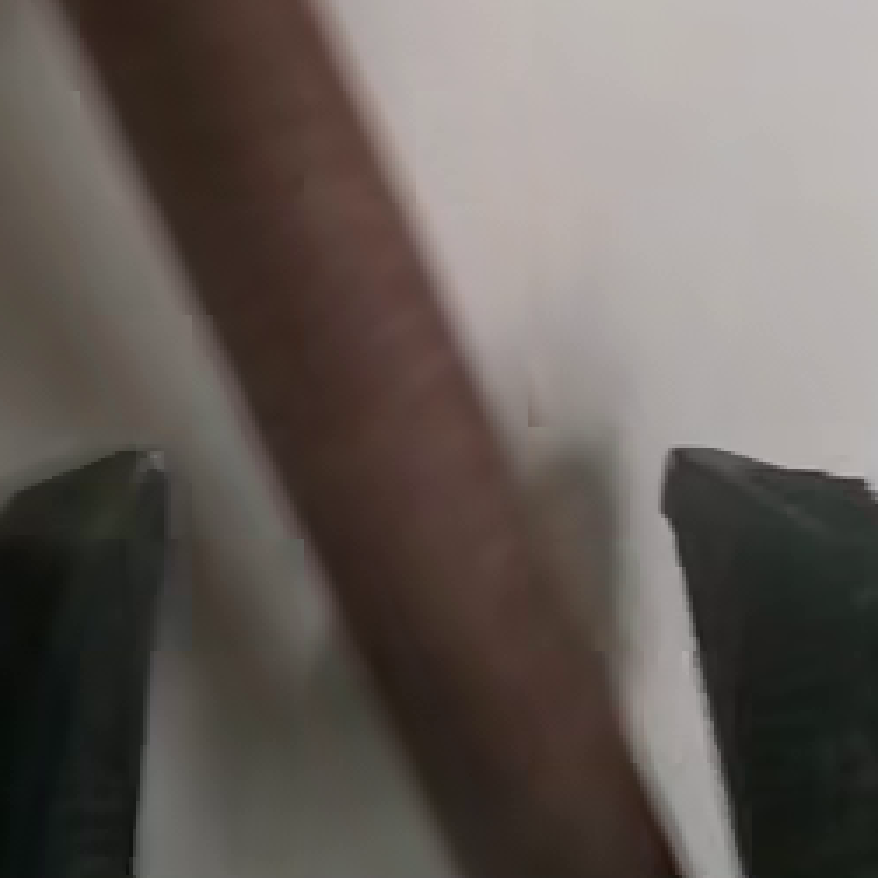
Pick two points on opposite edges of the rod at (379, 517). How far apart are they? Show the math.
Actual size ≈ 1.2 cm
Edges: (313, 548), (504, 460)
Size in pixels = √((504 − 313)² + (548 − 460)²) = 210 px
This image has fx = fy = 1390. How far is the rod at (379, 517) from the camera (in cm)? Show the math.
Depth = focal length × actual size ÷ size in pixels = 1390 × 1.2 ÷ 210 = 7.9 cm
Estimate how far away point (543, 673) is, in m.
0.079
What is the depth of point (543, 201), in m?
0.115
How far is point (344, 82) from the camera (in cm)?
7.6
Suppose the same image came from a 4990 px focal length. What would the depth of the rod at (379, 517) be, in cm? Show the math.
Depth = focal length × actual size ÷ size in pixels = 4990 × 1.2 ÷ 210 = 28.5 cm
